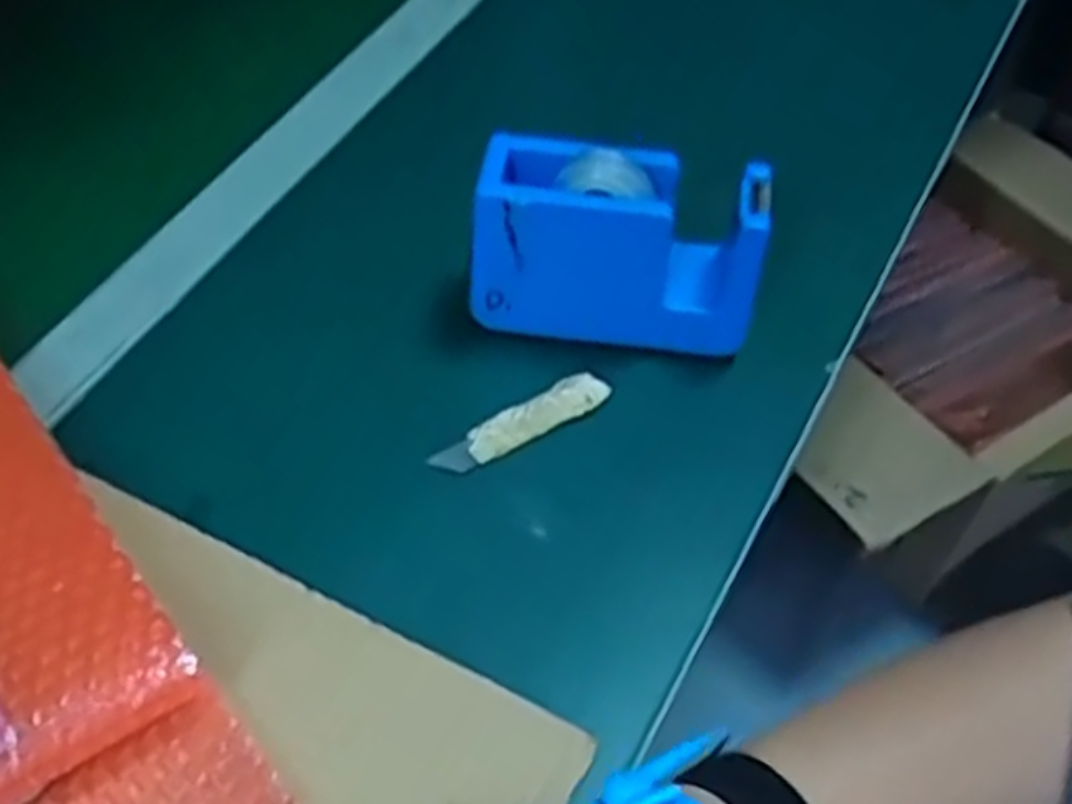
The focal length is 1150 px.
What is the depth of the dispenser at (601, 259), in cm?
52.5
